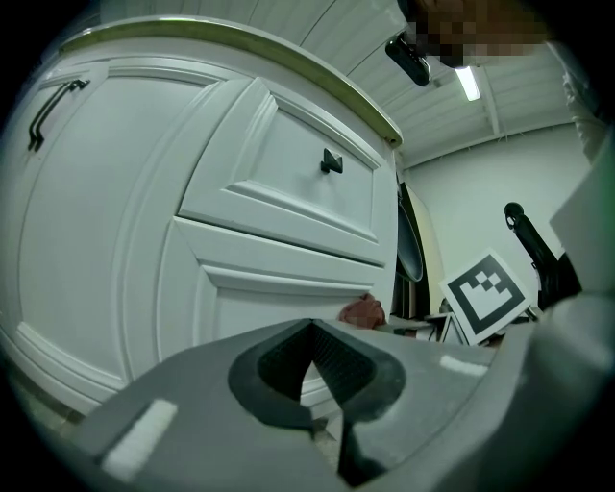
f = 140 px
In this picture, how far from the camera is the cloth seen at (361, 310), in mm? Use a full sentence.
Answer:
In this image, the depth of the cloth seen at (361, 310) is roughly 177mm.
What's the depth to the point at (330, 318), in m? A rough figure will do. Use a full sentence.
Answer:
Seen from the camera, the point at (330, 318) lies at a depth of 0.18m.
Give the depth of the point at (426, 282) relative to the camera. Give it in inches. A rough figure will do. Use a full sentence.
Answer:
In camera coordinates, the point at (426, 282) has a depth of 51in.
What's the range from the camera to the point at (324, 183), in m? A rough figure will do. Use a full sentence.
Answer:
The point at (324, 183) lies at roughly 0.18m from the camera.
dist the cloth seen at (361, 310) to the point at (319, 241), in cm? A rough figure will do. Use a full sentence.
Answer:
A string stretched from the cloth seen at (361, 310) to the point at (319, 241) would measure 11cm.
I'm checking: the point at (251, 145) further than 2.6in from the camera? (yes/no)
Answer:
Yes.
